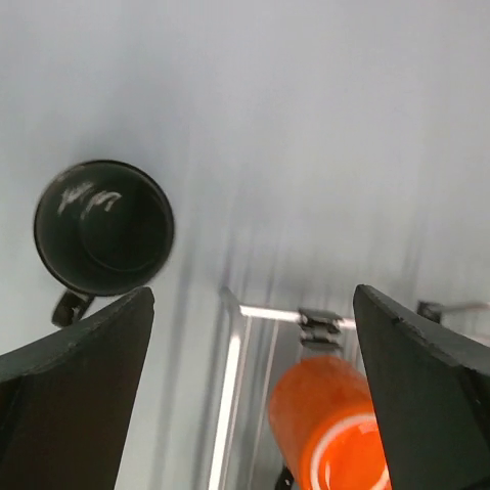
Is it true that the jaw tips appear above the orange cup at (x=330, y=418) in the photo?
Yes.

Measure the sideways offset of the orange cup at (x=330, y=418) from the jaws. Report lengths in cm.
Just about 4.8 cm to the right.

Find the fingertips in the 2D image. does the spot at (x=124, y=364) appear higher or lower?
The spot at (x=124, y=364) is lower in the 2D image.

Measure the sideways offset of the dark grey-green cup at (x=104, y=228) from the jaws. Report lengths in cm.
Just about 12.7 cm to the left.

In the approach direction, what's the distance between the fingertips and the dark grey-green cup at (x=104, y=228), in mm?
147 mm along the approach axis.

